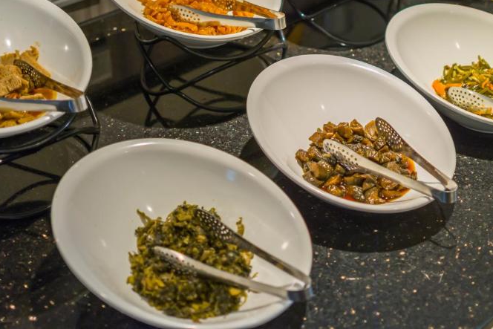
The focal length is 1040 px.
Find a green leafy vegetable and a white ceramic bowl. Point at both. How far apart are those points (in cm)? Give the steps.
Green leafy vegetable: at (181, 283), depth ≈ 111.3 cm
White ceramic bowl: at (338, 102), depth ≈ 137.2 cm
Gap across the image ≈ 25.8 cm
Depth gap = 137.2 - 111.3 = 25.9 cm
Distance = √(gap across the image² + depth gap²) = √(25.8² + 25.9²) = 36.6 cm
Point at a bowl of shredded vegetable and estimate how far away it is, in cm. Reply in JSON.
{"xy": [474, 62], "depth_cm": 148.8}
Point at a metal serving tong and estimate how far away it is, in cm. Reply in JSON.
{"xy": [232, 278], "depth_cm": 110.0}
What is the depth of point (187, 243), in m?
1.157
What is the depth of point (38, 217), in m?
1.253
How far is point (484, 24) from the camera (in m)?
1.519
